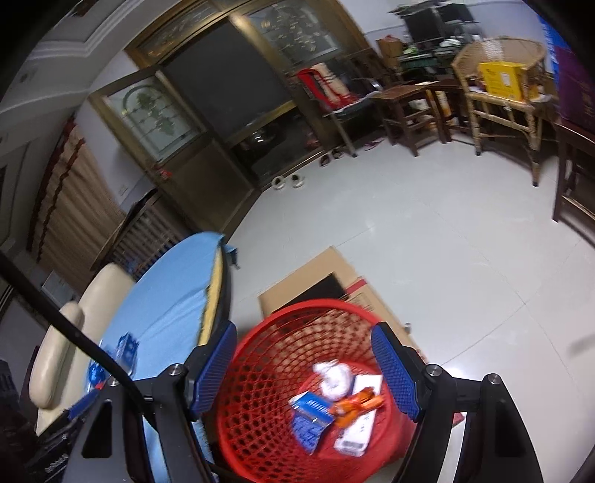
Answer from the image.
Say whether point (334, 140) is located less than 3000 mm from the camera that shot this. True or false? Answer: true
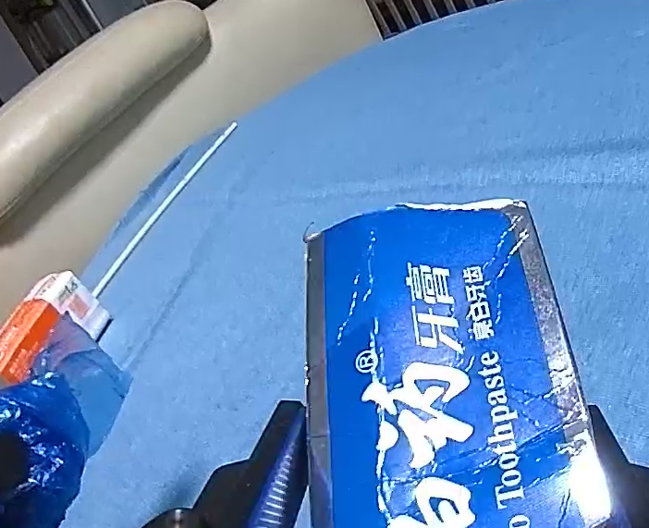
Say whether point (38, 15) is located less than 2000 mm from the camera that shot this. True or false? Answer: false
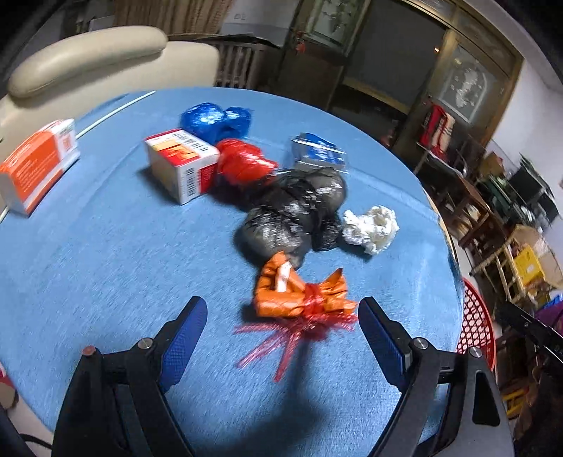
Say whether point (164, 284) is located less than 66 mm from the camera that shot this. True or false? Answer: false
